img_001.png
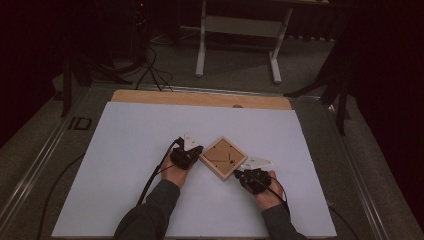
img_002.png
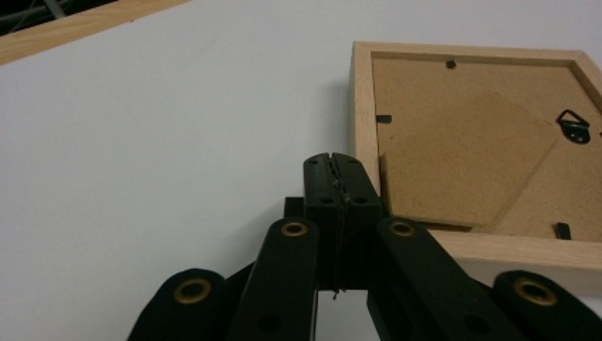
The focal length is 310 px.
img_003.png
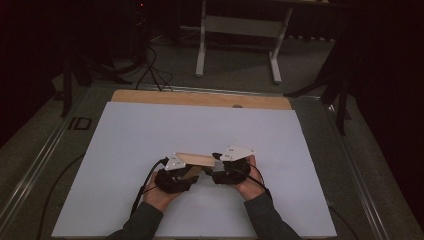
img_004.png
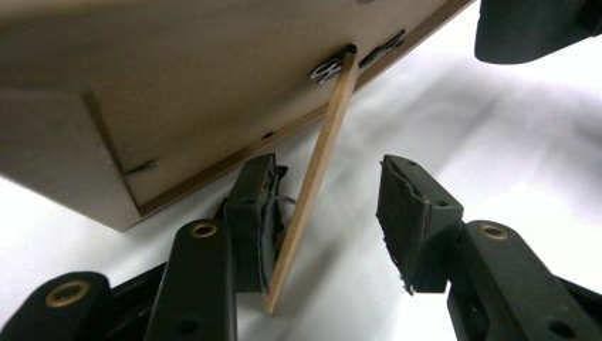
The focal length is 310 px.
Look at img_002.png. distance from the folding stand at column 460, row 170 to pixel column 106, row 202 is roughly 5.9 inches
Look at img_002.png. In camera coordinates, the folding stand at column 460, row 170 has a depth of 4.0 inches.
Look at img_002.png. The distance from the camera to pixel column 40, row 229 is 5.3 inches.
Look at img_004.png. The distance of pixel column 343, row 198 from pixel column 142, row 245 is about 3.3 inches.
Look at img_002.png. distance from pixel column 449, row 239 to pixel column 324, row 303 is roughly 2.0 inches
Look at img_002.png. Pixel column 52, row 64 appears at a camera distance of 8.3 inches.
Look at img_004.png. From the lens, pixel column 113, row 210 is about 3.6 inches away.
